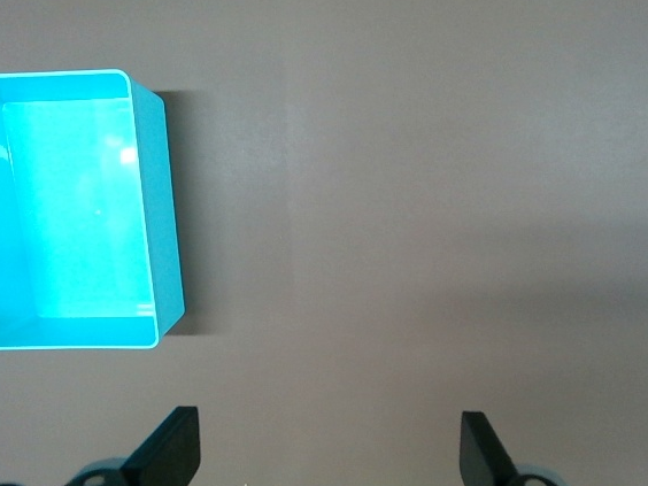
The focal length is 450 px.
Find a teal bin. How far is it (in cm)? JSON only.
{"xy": [85, 275], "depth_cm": 63.0}
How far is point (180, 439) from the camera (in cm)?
13.7
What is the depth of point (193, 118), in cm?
58.3
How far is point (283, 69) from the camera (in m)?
0.568
